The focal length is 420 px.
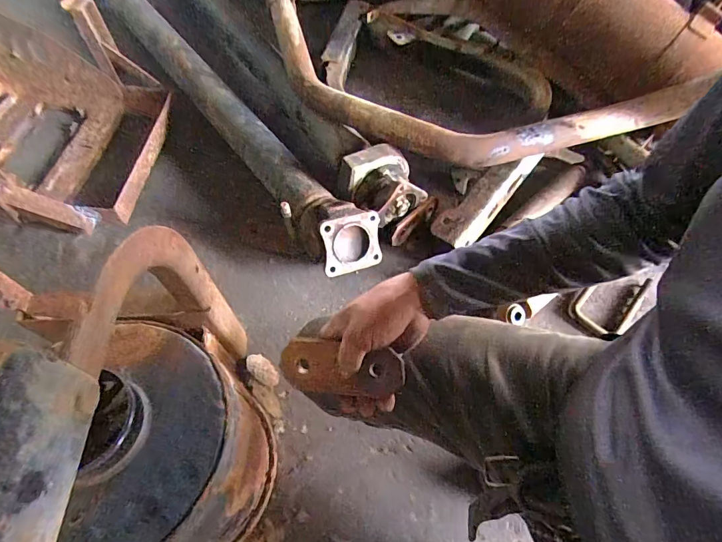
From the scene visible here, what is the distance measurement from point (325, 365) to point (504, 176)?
22.72 inches

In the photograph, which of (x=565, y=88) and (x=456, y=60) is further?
(x=456, y=60)

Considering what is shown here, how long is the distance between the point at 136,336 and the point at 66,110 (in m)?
0.925

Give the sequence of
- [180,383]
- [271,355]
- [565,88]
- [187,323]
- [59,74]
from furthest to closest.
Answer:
[59,74] → [565,88] → [271,355] → [187,323] → [180,383]

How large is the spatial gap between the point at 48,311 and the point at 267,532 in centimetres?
42.5

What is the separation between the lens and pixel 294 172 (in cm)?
84.1

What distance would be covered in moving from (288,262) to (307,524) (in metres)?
0.466

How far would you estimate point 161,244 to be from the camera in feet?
1.381

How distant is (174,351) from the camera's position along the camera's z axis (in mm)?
500

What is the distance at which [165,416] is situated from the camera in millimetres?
456

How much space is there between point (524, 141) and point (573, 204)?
448 millimetres

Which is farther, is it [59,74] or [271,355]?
[59,74]

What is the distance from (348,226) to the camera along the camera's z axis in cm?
75.7

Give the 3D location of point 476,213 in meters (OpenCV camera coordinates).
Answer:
(0.229, -0.114, 0.824)

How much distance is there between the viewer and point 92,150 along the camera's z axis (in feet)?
3.386

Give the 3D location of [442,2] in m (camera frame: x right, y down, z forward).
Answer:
(0.208, -0.681, 1.064)

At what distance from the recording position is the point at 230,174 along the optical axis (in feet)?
3.119

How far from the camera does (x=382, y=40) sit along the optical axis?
112.0 cm

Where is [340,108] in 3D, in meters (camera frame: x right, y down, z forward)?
(-0.041, -0.331, 0.861)

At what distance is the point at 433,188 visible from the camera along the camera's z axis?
971 millimetres

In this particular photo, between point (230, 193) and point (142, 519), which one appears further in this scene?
point (230, 193)

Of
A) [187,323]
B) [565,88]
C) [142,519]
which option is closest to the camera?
[142,519]

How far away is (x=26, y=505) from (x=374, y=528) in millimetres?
509
